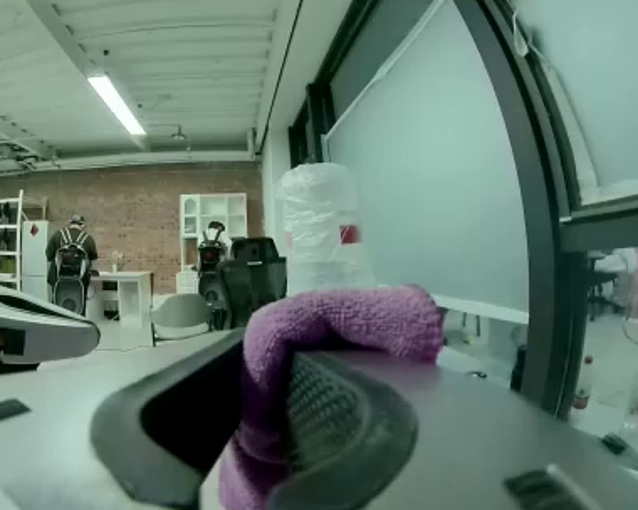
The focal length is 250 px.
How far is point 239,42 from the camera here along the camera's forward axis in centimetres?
165.1

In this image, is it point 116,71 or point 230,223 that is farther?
point 230,223

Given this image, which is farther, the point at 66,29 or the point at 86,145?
the point at 86,145

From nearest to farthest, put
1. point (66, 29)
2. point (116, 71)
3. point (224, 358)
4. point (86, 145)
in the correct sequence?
1. point (224, 358)
2. point (66, 29)
3. point (116, 71)
4. point (86, 145)

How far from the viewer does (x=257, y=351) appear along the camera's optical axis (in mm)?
89

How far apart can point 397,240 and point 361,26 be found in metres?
1.45

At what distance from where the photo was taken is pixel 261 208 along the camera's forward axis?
3.87 m

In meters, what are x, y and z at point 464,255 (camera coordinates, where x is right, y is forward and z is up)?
(0.553, 0.951, -0.018)

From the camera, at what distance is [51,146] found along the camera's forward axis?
239.9cm

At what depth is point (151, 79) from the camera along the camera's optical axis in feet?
5.99

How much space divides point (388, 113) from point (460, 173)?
59.0cm

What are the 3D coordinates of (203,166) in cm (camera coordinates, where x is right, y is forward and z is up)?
(-179.0, 353.3, 135.6)

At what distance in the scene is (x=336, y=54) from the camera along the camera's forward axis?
5.375ft

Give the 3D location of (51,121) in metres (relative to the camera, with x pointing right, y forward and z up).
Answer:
(-3.437, 1.853, 1.595)

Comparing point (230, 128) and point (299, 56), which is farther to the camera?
point (230, 128)

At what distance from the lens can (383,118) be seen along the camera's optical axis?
1.29 metres

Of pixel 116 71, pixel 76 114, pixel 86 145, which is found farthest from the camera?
pixel 86 145

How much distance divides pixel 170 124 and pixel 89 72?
1631 mm

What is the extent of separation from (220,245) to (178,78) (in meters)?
1.93

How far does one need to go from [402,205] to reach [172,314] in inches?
63.89

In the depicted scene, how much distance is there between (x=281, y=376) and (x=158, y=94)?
3235mm

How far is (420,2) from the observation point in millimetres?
830

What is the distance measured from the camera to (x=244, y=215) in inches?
142.21
